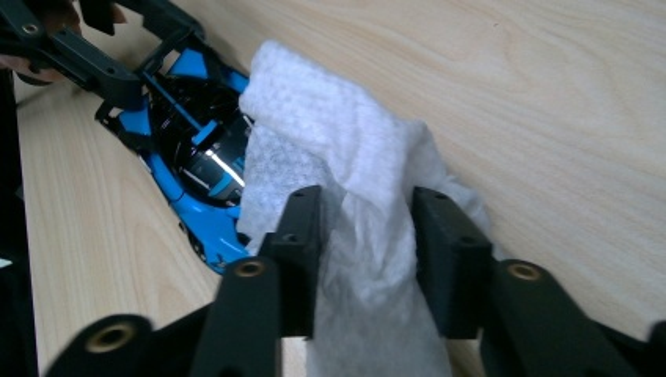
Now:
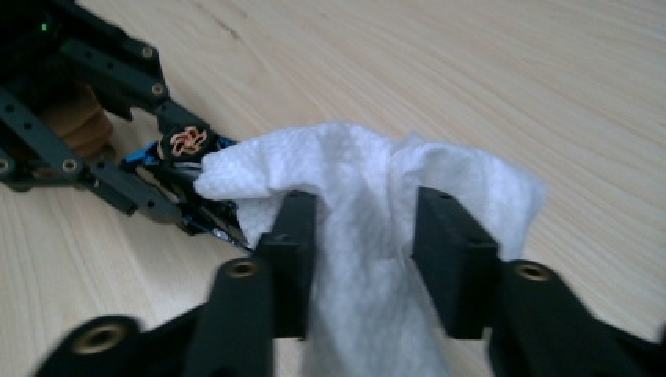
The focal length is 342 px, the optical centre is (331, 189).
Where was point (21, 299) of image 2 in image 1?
[90, 175]
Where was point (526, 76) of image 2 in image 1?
out of view
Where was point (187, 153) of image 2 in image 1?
moved
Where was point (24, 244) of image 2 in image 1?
[90, 137]
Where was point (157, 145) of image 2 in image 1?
moved
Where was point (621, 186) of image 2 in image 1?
out of view
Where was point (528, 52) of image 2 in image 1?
out of view
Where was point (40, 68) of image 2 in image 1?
moved
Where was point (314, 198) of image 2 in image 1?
moved
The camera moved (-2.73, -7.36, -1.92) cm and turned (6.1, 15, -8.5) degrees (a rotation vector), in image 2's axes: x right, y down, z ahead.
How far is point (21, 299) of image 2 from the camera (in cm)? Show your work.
Same point in image 1: (90, 175)
Lens distortion: small
Corrected for the turn = (90, 175) rotated by (-6.1, -15, 8.5) degrees = (-73, 160)
Disparity in y = 160 − 299 = -139 px
Pixels from centre = 160 − 189 = -29 px
Depth = (focal length × move down − pixels from centre × move ahead) ÷ disparity = (342 × (-7.36) − (-29) × (-1.92)) ÷ (-139) = (-2517.12 − 55.68) ÷ (-139) = -2572.8 ÷ (-139) = 18.5 cm
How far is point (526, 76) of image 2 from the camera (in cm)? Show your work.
Same point in image 1: out of view, so can't triangulate
Depth ≈ 25.9 cm
